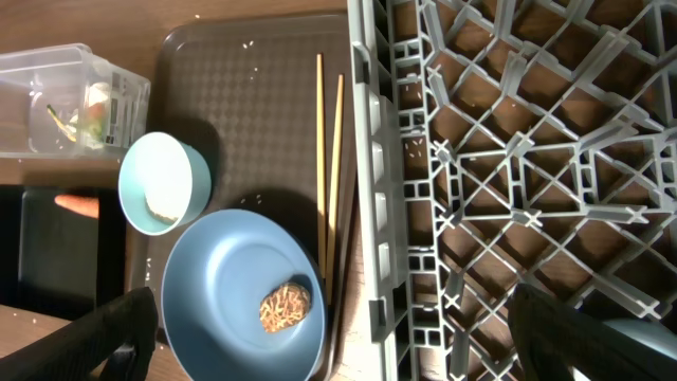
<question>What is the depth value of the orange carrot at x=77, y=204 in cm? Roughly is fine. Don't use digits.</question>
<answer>forty-nine centimetres</answer>
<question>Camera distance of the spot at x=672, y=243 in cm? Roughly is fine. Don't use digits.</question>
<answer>twenty-five centimetres</answer>
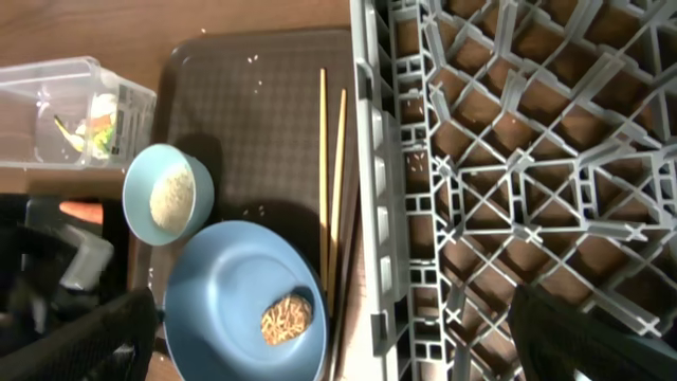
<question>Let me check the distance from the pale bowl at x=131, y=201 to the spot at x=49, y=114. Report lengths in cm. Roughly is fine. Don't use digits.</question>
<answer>thirty-one centimetres</answer>
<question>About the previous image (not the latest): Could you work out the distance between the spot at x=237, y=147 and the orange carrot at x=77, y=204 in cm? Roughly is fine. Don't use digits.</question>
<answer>twenty-seven centimetres</answer>
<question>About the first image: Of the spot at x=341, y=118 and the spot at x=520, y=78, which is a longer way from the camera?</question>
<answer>the spot at x=341, y=118</answer>
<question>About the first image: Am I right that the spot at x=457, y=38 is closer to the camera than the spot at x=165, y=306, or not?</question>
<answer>yep</answer>
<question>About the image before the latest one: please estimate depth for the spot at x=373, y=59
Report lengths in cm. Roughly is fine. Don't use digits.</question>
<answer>twenty-eight centimetres</answer>
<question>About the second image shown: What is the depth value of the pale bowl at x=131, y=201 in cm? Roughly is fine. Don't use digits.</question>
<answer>forty-three centimetres</answer>
